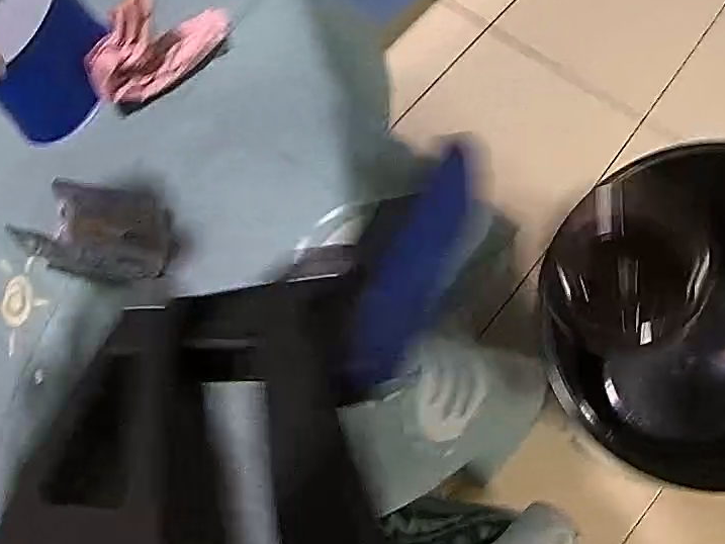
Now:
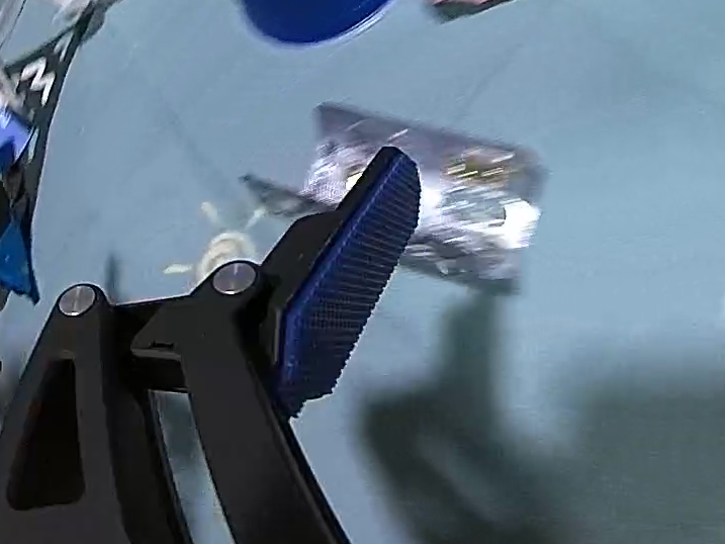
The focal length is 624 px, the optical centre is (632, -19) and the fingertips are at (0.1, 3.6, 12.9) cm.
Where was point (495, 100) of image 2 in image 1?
[152, 169]
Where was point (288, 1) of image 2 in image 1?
[35, 113]
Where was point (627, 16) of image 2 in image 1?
[234, 99]
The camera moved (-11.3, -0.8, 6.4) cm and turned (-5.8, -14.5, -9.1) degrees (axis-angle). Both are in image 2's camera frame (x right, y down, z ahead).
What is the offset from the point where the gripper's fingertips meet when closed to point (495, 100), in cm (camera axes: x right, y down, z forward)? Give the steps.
In image 1: (152, 169)
Lens distortion: too large to triangulate
Estimated depth ≈ 18.2 cm
Right of the camera ≈ -4.1 cm
Down from the camera ≈ 3.6 cm
From the fingertips = (right, down, depth) - fingertips = (-4.1, 3.6, 18.2) - (0.1, 3.6, 12.9) = (-4.2, 0.0, 5.3) cm
Would the fingertips close on that exact spot? no
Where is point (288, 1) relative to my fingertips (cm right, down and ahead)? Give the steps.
In image 1: (35, 113)
Lens distortion: too large to triangulate
Estimated depth ≈ 18.2 cm
Right of the camera ≈ -11.3 cm
Down from the camera ≈ 0.7 cm
From the fingertips = (right, down, depth) - fingertips = (-11.3, 0.7, 18.2) - (0.1, 3.6, 12.9) = (-11.4, -2.9, 5.3) cm
Would the fingertips close on that exact spot? no
